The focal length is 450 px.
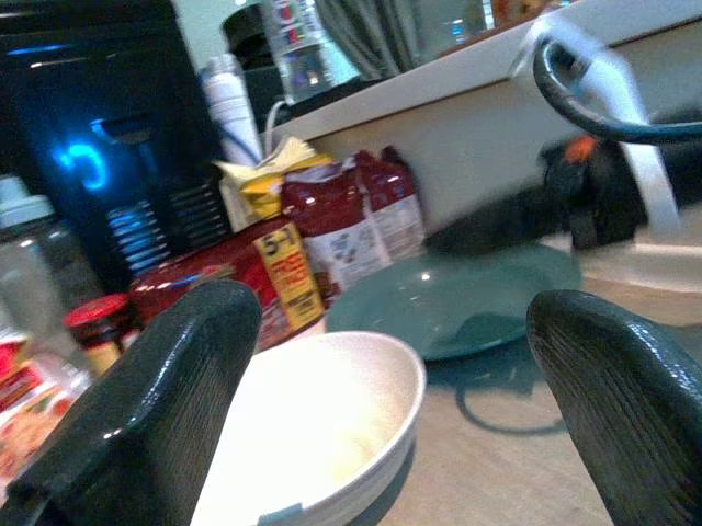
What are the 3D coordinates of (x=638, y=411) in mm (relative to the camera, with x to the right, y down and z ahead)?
(42, 22, 65)

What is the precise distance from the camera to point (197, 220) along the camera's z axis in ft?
2.07

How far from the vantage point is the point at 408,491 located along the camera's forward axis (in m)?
0.25

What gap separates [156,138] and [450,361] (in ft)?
1.57

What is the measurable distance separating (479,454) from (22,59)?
611 millimetres

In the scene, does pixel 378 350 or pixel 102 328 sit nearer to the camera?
pixel 378 350

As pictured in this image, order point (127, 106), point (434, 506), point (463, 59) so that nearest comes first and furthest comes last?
1. point (434, 506)
2. point (463, 59)
3. point (127, 106)

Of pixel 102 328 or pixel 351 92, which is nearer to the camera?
pixel 102 328

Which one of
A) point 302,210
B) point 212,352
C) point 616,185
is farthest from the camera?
point 302,210

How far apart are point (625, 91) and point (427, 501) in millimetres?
220

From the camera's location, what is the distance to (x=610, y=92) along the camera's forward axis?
181mm

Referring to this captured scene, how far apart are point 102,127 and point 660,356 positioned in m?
0.63

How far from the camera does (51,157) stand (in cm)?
52.3

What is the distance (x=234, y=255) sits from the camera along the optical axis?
45.8 cm

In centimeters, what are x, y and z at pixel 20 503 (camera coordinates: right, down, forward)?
(-3.7, 2.6, 5.0)

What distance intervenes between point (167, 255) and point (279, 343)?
236 mm

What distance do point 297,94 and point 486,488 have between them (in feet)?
2.14

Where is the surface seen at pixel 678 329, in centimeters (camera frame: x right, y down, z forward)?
(22.6, 4.5, 31.1)

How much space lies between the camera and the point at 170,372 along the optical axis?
0.06 m

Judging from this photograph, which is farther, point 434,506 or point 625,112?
point 434,506

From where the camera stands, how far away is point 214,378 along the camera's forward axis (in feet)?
0.26

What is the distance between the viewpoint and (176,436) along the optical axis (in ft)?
0.21

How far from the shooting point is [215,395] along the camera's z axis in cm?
7.9
